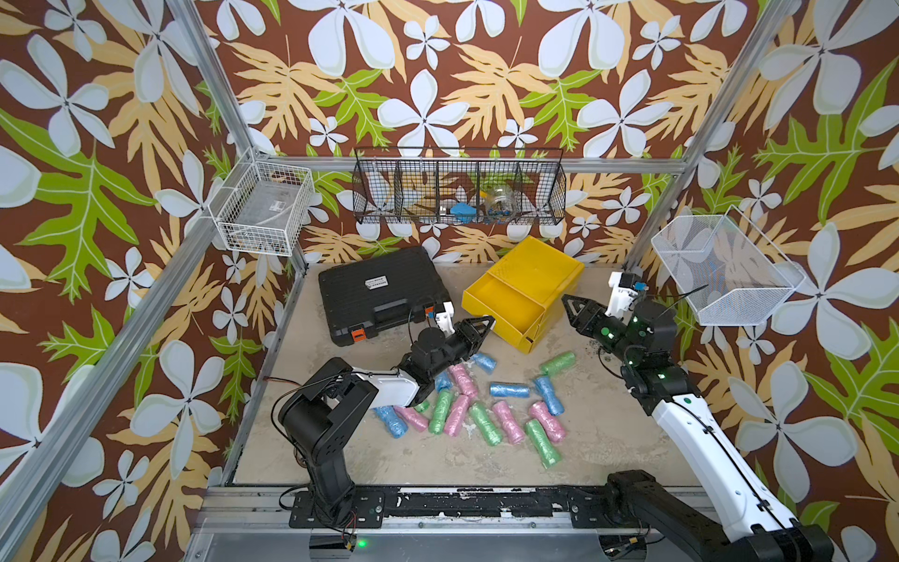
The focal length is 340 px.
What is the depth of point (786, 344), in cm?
68.1
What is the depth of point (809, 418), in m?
0.638
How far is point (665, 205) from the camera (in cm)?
105.2
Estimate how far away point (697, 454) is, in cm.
47.1
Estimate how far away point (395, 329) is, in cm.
105.3
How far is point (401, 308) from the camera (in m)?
1.043
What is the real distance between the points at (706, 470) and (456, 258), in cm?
94.4
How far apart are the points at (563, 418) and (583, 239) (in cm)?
62.4
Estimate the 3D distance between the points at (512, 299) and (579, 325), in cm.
28.4
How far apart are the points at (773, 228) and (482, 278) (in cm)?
62.0
